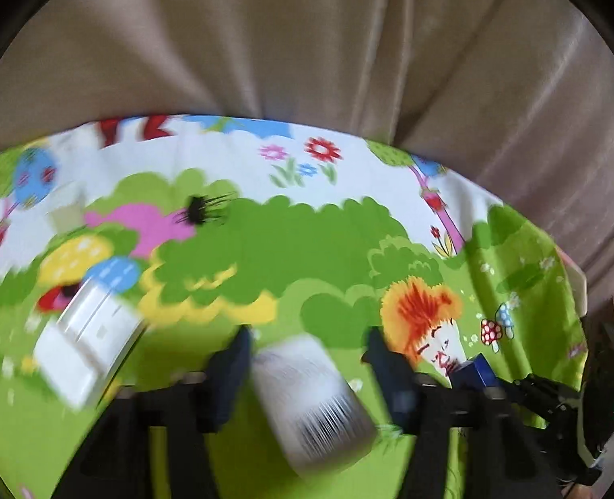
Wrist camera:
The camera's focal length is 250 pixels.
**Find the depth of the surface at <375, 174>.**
Roughly 11.7 inches

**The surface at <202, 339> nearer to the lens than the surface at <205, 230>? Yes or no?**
Yes

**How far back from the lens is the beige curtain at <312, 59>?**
Roughly 7.9 inches

